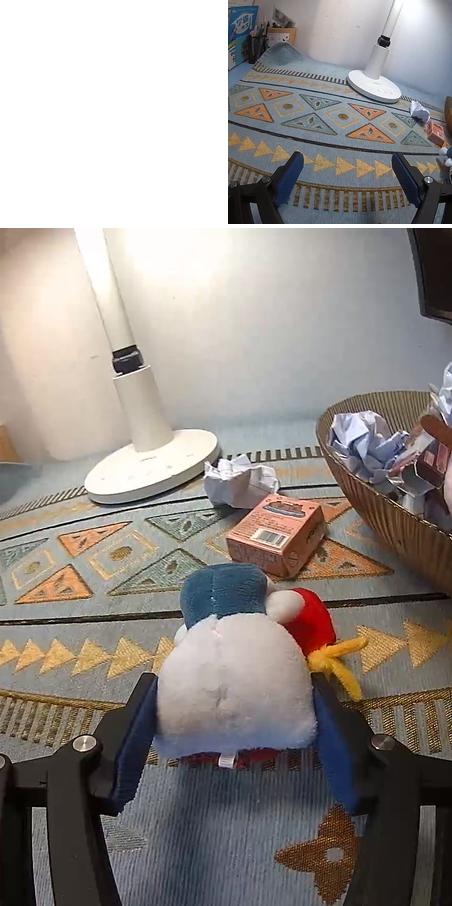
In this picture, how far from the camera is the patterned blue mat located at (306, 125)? 7.4 in
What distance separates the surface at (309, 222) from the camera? 3.4 in
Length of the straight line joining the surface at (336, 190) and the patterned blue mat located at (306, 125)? 4.1 in
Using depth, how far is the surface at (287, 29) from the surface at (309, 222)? 16.1 in
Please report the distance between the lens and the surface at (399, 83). 17.0 in
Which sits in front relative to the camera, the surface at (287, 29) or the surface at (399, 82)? the surface at (287, 29)
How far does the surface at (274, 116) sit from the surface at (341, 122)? 4.3 in
